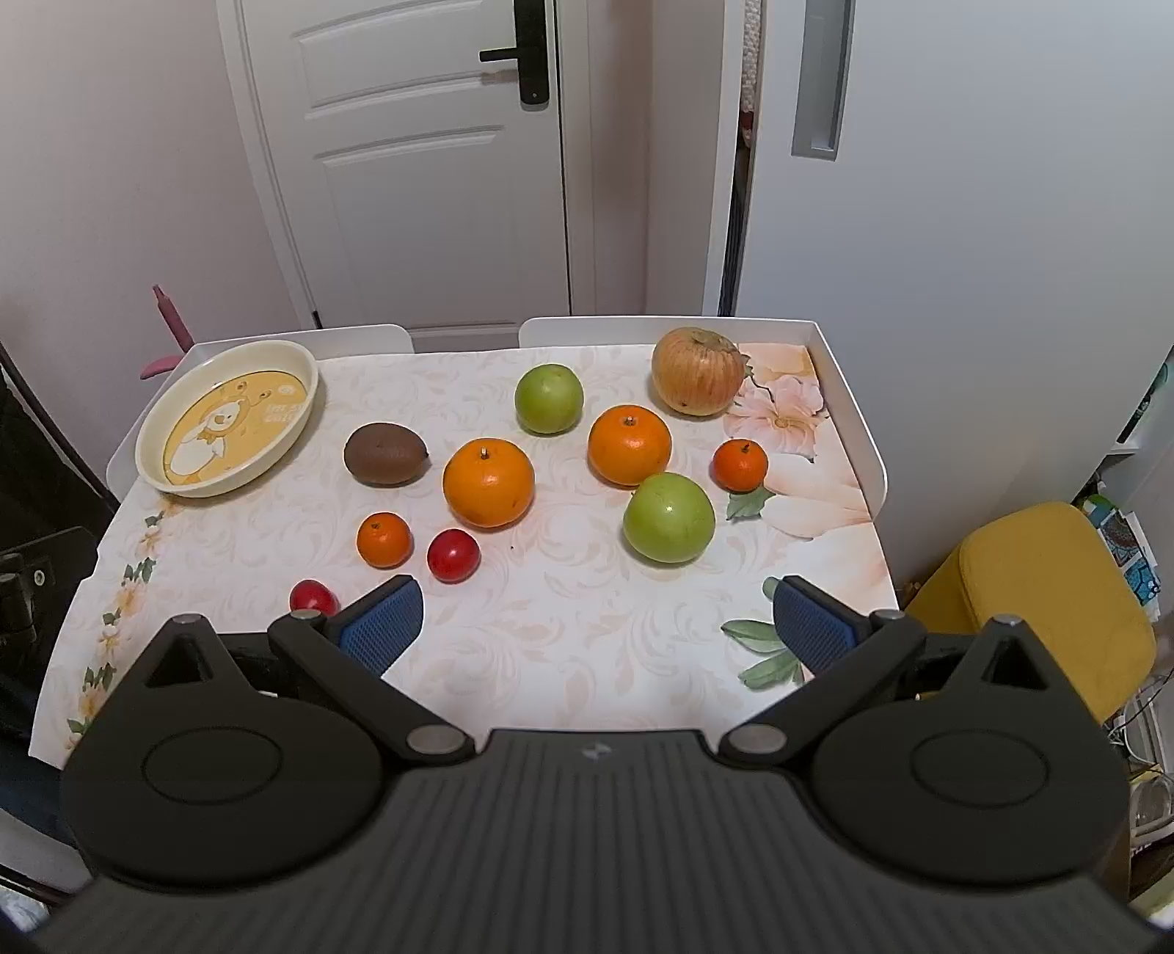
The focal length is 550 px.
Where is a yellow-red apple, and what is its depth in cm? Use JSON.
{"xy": [698, 371], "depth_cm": 39.4}
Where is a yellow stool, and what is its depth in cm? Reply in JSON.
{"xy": [1043, 588], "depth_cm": 64.4}
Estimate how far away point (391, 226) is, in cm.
125.4
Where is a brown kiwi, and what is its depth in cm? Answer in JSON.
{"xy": [386, 453], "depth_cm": 37.2}
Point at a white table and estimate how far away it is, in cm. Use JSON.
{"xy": [844, 412], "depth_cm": 40.2}
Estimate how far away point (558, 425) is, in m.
0.409
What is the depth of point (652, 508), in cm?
31.8
